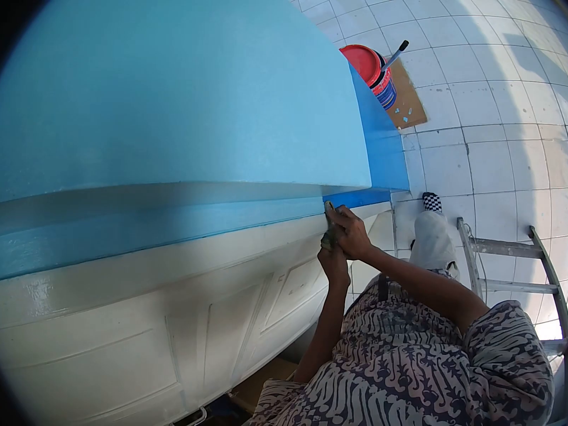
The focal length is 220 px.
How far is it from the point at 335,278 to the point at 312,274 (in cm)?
41.0

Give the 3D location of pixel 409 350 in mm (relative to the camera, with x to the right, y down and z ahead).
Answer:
(170, 190, 221)

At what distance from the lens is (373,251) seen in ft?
1.46

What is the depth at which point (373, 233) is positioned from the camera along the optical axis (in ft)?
4.21

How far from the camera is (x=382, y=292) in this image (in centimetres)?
47.0

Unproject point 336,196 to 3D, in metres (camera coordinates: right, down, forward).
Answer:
(0.140, -0.044, 0.578)

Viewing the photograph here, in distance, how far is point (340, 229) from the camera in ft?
1.65

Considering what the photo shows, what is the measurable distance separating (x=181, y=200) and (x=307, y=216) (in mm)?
295

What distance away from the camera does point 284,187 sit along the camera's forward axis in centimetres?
41.5

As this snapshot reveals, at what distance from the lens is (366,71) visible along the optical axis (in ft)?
2.80

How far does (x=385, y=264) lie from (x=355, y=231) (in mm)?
101

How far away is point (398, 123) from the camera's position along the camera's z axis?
1.14 m

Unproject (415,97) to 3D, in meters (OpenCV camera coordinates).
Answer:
(0.796, -0.737, 1.043)

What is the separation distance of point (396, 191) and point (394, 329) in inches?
43.95

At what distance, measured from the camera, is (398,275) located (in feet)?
1.33

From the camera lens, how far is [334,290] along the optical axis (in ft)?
1.50
